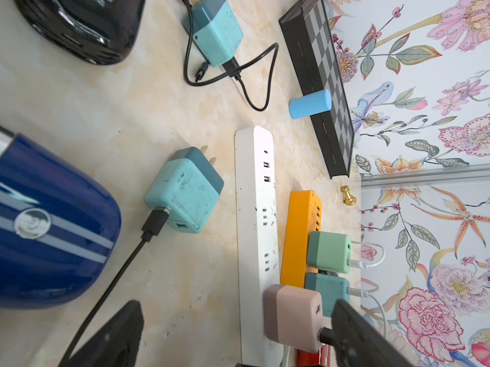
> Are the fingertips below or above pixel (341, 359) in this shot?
In the shot, the fingertips are above pixel (341, 359).
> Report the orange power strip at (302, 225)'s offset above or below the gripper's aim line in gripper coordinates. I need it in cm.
Move the gripper 9.8 centimetres down.
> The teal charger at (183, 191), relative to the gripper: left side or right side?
My answer: left.
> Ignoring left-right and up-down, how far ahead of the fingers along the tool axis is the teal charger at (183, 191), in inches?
I'd say 2.7 inches.
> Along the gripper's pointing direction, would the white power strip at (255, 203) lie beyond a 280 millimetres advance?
No
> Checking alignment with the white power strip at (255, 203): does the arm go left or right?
From what I can see, right.
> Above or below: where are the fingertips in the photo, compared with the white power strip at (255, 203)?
In the photo, the fingertips are below the white power strip at (255, 203).
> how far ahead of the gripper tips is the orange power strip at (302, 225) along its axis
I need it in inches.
The orange power strip at (302, 225): 7.5 inches.
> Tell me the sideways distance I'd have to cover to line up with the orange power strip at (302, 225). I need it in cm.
Best guess: 8.6 centimetres to the right.
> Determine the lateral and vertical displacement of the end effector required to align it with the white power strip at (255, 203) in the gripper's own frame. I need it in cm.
It's 1.7 centimetres to the right and 2.8 centimetres down in the gripper's frame.
